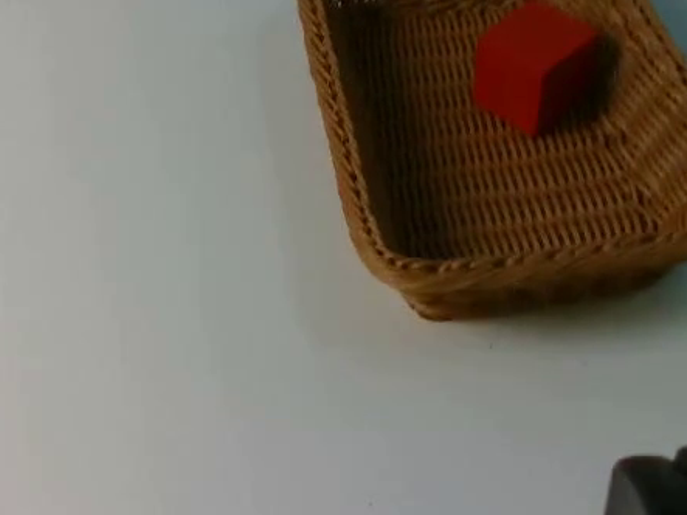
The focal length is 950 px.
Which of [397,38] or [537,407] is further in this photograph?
[397,38]

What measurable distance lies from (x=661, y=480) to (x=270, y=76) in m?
0.548

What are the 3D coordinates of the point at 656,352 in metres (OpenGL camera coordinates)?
(0.158, -0.048, -0.488)

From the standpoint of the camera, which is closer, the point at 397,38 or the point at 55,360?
the point at 55,360

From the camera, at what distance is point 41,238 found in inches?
21.66

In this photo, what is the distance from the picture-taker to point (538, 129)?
22.52 inches

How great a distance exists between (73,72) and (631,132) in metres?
0.364

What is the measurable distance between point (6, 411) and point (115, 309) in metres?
0.077

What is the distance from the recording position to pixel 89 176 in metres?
0.581

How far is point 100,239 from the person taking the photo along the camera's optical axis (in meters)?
0.549

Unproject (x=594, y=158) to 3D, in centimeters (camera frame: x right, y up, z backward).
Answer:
(14.8, 5.8, -56.5)

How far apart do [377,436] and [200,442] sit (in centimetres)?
8.6

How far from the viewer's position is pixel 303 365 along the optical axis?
1.604ft

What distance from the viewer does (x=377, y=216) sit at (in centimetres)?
49.1

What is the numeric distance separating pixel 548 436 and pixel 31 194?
0.331 metres

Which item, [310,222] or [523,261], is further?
[310,222]

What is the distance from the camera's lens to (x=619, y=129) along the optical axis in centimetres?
57.0

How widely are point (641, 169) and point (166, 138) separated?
287 mm

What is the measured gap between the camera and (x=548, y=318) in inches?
19.80

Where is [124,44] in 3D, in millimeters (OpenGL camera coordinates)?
(-152, 149, -660)

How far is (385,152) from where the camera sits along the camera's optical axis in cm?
57.4
